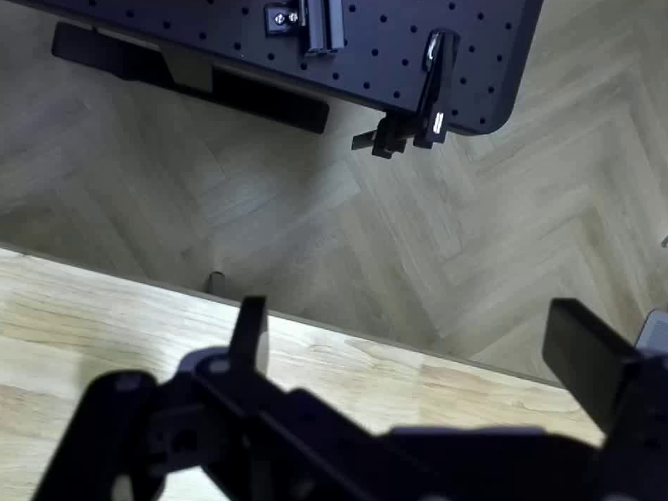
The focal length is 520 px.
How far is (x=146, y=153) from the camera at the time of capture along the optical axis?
1.166 metres

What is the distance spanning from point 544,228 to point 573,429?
0.853 metres

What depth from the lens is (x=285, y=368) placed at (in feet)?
1.918

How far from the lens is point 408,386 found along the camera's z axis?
624mm

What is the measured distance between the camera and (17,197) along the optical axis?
3.651ft

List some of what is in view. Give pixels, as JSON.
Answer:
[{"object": "black perforated board", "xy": [409, 39]}]

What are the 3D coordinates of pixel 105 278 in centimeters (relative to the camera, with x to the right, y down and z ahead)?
(-23.6, 2.9, 52.5)

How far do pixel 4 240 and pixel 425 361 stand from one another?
984 millimetres

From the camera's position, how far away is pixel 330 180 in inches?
50.30

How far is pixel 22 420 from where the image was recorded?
527 millimetres

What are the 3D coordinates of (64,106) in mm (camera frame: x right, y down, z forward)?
(-588, -315, 1112)

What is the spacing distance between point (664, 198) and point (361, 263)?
0.918 meters

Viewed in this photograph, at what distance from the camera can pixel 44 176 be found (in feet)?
3.673

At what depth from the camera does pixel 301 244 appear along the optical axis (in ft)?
4.196

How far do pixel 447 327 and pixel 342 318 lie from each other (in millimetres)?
294

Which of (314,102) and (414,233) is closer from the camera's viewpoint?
(314,102)

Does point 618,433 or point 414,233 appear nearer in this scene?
point 618,433

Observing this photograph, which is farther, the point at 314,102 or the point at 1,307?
the point at 314,102
